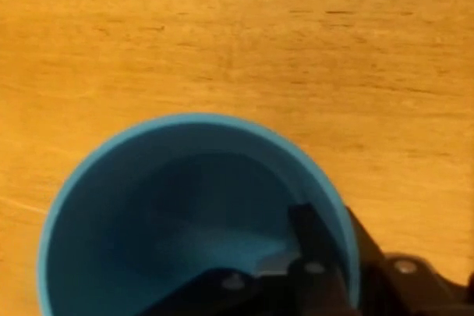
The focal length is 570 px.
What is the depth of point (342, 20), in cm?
27.5
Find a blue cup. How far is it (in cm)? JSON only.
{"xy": [148, 227], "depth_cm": 19.9}
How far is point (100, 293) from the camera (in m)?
0.169
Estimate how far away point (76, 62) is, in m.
0.317
